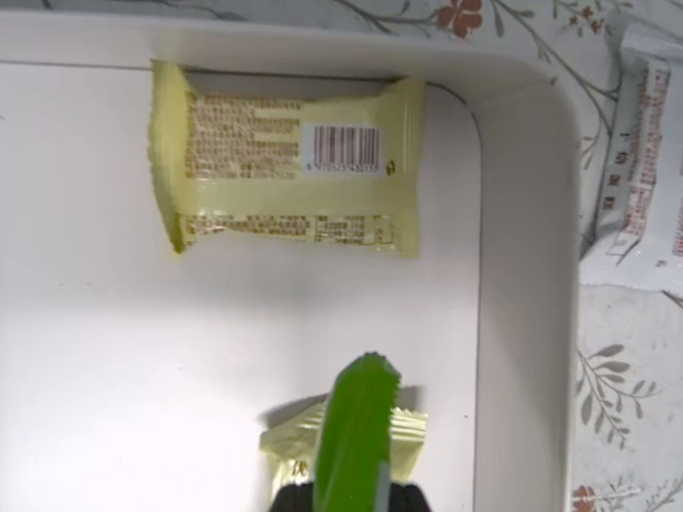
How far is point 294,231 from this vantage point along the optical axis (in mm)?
151

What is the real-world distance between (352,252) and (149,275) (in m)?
0.064

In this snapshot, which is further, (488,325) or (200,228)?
(488,325)

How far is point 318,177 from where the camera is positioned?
0.151 m

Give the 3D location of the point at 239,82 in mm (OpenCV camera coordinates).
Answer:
(-29, -46, 144)

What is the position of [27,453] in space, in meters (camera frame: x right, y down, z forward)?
(-0.094, 0.055, 0.161)

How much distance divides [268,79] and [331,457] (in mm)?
100

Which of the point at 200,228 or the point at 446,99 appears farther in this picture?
the point at 446,99

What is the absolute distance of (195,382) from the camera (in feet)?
0.550

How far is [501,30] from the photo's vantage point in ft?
0.580

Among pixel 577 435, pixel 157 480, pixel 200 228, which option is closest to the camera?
pixel 200 228

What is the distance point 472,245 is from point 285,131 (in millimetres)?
76

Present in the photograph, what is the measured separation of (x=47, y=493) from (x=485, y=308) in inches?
5.83

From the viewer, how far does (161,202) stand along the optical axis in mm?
145

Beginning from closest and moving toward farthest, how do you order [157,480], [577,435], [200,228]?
[200,228] < [157,480] < [577,435]

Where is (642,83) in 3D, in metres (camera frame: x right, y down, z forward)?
(0.109, -0.058, 0.179)

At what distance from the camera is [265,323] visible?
6.67 inches

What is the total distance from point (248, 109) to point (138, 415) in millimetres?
95

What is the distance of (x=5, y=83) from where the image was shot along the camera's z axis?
0.150m

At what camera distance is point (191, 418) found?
0.169 meters

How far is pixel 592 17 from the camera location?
7.17 inches

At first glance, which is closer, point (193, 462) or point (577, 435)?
point (193, 462)

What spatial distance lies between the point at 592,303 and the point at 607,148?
0.055 metres
